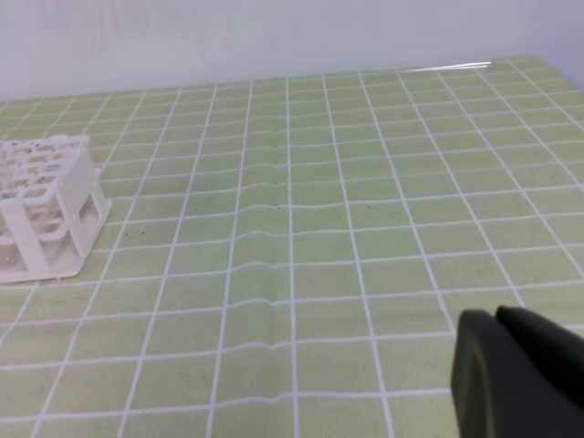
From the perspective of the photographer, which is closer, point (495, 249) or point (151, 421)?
point (151, 421)

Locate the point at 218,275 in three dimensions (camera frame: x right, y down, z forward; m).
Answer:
(-0.045, 0.029, 0.397)

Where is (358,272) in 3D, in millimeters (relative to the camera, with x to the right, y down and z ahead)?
(53, 26, 385)

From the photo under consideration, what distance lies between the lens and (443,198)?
17.98 inches

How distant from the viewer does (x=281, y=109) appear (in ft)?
2.14

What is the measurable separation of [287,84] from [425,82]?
0.566 ft

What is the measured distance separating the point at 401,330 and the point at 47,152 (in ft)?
0.99

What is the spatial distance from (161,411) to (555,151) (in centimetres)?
41.2

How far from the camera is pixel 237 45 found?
728 mm

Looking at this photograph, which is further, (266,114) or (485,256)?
(266,114)

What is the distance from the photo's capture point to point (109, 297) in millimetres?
387

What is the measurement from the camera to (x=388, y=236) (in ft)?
1.37

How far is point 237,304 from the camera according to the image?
36.7 centimetres

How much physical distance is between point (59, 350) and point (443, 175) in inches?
13.25

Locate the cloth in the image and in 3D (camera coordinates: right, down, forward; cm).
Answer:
[447,67], at (21.4, -21.7, 72.3)

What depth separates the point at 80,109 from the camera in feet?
2.33

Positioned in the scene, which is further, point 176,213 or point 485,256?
point 176,213

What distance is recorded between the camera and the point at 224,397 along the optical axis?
306 mm
